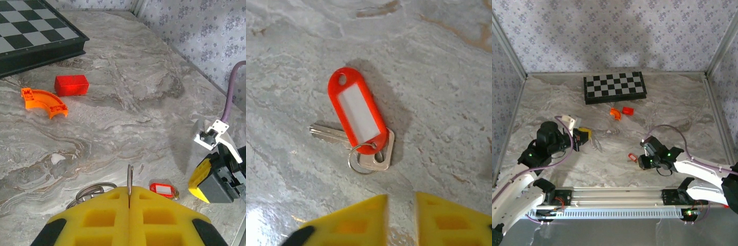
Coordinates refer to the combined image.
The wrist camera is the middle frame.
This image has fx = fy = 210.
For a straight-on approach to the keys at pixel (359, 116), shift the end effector 23 millimetres to the left and 28 millimetres up.
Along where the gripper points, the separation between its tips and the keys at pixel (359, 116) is 34 millimetres.
